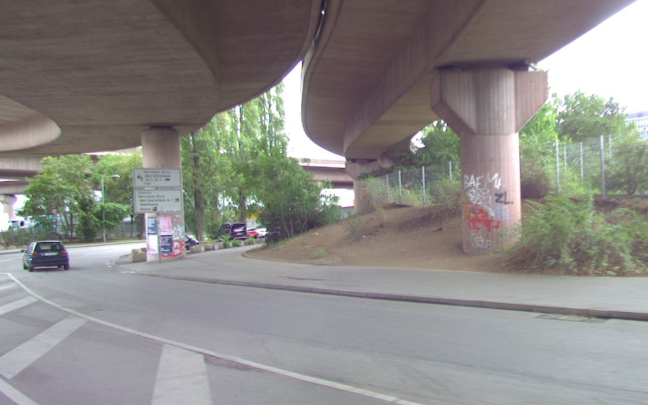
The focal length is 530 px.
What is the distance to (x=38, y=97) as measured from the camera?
20.8m

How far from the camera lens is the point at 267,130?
79.3 m

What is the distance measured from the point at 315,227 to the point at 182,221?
8.41m

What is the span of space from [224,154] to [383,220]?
38.7 meters

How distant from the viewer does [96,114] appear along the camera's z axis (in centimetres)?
2535

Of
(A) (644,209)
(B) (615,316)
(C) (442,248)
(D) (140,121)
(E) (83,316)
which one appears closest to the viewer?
(B) (615,316)

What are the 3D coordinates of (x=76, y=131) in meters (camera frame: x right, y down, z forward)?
(-13.77, -3.81, 31.56)

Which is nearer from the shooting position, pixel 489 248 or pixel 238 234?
pixel 489 248

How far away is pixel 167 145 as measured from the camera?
29887 mm

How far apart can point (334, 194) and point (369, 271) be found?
17.3 meters

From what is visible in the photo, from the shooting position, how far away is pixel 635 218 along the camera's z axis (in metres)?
15.1

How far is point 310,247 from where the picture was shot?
25.7m

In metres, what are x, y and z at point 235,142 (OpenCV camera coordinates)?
(-9.89, -6.55, 62.04)

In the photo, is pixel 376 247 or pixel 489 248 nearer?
pixel 489 248

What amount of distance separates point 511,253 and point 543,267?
2.33 metres

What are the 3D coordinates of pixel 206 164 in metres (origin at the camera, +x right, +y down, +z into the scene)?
(-11.12, -3.57, 52.61)

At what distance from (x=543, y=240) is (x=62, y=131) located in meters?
26.8

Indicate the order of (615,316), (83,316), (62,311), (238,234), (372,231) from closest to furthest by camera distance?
(615,316) < (83,316) < (62,311) < (372,231) < (238,234)

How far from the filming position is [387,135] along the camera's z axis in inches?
1512

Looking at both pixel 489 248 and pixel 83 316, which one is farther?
pixel 489 248

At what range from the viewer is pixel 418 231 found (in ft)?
71.6

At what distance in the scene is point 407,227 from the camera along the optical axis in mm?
23103

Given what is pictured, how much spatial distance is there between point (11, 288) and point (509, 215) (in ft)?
52.0
